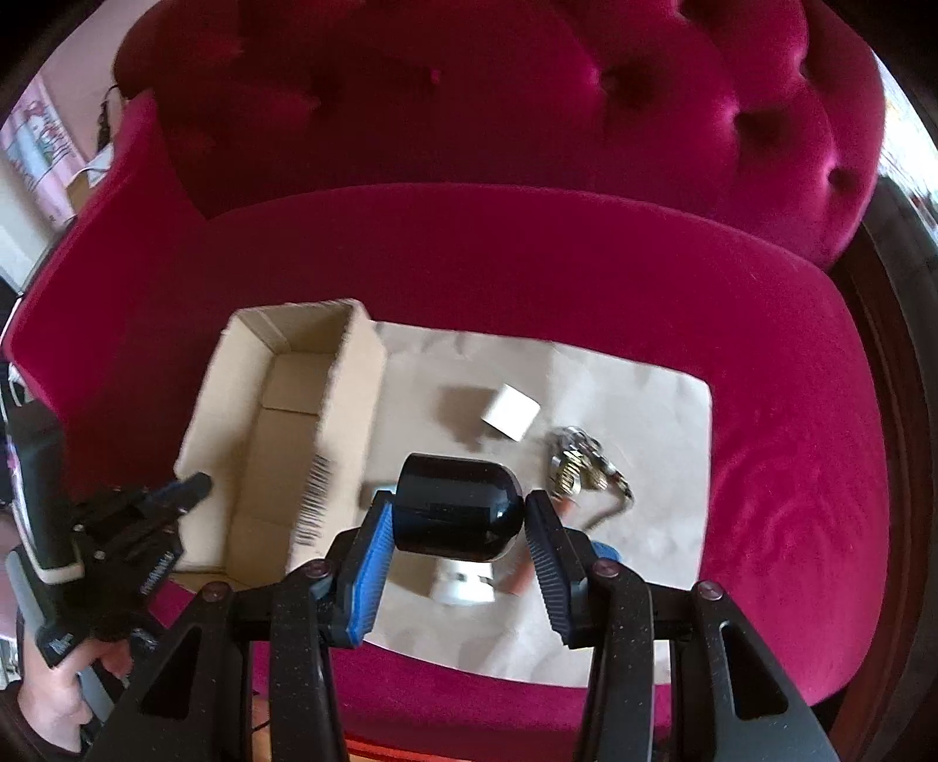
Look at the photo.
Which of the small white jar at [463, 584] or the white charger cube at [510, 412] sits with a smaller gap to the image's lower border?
the small white jar

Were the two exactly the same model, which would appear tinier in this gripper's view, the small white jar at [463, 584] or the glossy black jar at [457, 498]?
the small white jar

